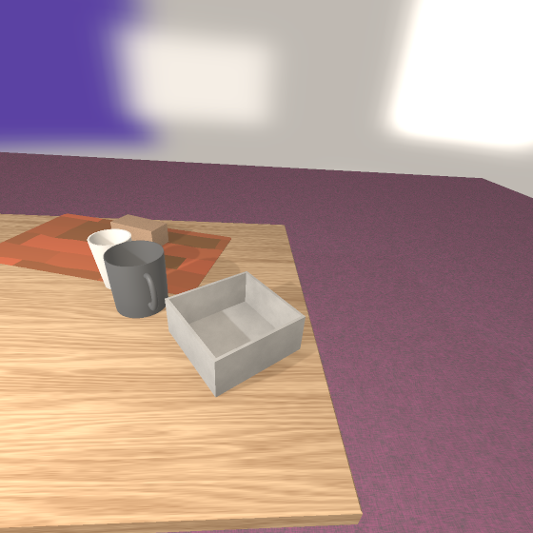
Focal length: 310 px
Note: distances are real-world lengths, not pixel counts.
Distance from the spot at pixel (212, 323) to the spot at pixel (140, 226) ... 35.8 cm
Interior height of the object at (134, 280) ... 10.3 cm
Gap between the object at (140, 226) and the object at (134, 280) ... 15.9 cm
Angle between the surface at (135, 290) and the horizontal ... 89°
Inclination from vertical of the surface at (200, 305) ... 0°
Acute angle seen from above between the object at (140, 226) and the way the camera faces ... 72°
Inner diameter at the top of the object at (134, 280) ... 9.4 cm
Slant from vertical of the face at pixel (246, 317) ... 90°
